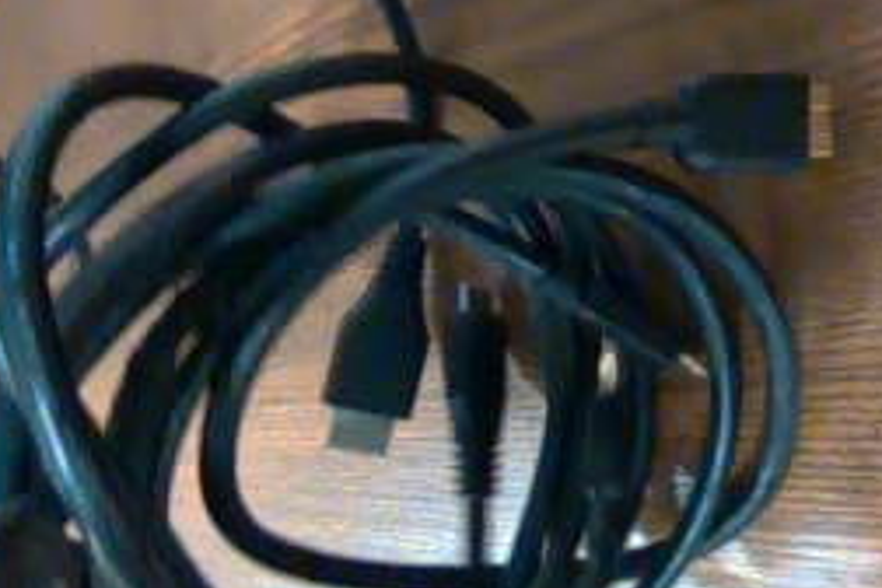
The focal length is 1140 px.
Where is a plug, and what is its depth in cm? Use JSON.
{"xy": [757, 117], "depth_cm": 18.1}
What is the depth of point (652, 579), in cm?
20.3
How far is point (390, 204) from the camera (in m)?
0.172
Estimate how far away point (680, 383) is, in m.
0.219
